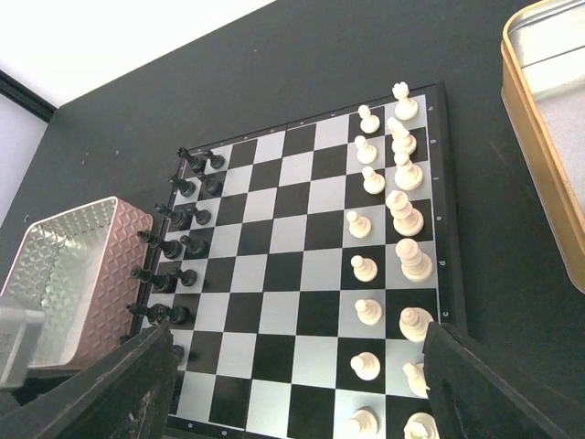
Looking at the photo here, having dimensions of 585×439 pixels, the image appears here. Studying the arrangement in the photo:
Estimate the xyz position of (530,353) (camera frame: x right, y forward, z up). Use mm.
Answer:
(134, 197, -74)

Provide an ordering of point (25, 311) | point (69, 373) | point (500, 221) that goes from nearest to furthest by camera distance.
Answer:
1. point (25, 311)
2. point (500, 221)
3. point (69, 373)

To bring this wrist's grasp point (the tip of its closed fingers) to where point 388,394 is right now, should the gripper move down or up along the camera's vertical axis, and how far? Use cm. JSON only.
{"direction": "down", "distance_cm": 6.8}

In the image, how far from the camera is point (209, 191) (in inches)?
13.98

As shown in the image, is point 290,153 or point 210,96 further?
point 210,96

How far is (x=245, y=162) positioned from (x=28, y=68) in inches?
24.20

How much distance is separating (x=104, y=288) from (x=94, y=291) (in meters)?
0.011

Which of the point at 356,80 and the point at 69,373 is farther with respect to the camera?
the point at 356,80

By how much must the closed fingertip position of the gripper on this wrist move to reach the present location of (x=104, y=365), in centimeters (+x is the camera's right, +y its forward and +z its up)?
(-3.9, -2.6, 0.5)

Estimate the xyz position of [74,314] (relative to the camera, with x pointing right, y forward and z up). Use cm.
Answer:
(-24.5, 40.5, -10.7)

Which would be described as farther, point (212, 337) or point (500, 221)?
point (212, 337)

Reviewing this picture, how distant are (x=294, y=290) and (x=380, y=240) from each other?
72 mm

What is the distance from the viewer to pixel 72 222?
0.443 m

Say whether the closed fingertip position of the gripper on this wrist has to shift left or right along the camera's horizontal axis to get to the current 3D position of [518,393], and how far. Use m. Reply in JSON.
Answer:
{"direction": "right", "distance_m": 0.035}

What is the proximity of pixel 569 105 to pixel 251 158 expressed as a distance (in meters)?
0.254

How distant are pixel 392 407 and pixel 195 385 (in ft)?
0.492

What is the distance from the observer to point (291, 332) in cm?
25.4

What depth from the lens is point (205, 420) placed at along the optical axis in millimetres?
257

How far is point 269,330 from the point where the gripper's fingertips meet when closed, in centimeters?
17.5

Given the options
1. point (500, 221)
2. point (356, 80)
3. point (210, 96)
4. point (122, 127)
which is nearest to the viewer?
point (500, 221)

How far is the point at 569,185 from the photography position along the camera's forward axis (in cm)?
17.3

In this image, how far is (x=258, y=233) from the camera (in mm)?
306

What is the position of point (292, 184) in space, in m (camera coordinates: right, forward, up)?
(0.004, 0.312, 0.031)

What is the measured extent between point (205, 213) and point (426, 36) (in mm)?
267

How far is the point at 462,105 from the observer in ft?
0.930

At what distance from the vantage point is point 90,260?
434 millimetres

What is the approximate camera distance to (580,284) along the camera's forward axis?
194mm
